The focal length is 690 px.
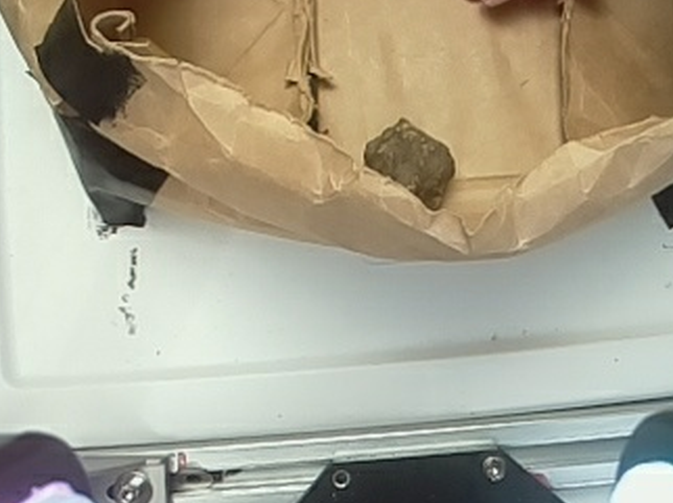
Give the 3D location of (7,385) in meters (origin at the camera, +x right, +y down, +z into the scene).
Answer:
(-0.137, 0.056, 0.283)

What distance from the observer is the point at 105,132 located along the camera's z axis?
0.618 feet

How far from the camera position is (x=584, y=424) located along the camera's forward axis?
0.276 meters

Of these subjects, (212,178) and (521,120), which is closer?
(212,178)

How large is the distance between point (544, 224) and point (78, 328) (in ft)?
0.648

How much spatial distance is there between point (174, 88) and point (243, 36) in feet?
0.402

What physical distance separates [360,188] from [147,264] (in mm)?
145

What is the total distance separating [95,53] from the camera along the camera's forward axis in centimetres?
17.9

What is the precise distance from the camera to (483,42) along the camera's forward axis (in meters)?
0.285

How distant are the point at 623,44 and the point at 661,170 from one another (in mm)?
129

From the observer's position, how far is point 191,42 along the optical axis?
288 mm

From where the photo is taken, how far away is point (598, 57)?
27.9 cm

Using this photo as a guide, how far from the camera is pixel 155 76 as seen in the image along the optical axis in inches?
6.94

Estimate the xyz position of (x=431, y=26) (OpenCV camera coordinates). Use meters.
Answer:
(0.040, -0.095, 0.286)

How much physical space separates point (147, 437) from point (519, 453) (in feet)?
0.491

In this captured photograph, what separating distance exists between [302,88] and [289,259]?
70mm

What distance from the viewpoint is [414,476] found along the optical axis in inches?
10.15

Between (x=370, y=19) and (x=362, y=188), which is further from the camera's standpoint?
(x=370, y=19)

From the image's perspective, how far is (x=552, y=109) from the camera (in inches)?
11.16

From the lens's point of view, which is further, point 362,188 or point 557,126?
point 557,126

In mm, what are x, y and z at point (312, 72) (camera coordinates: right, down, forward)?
(-10, -73, 280)
